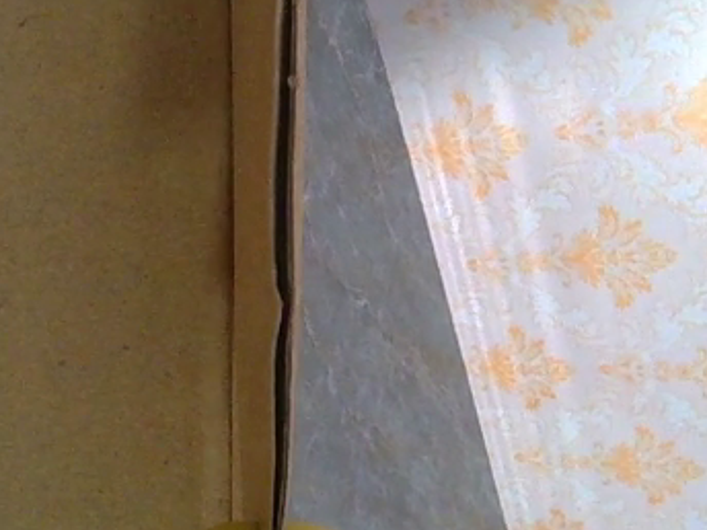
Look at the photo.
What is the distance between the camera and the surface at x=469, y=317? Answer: 48.4 centimeters
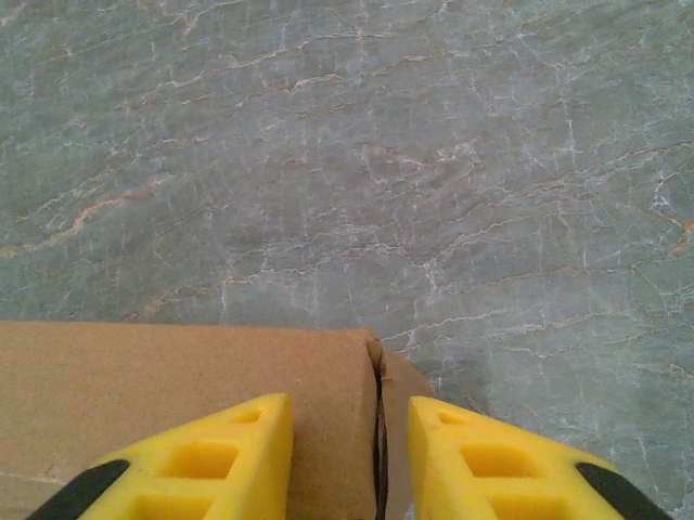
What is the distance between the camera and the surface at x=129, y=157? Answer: 36.2 centimeters
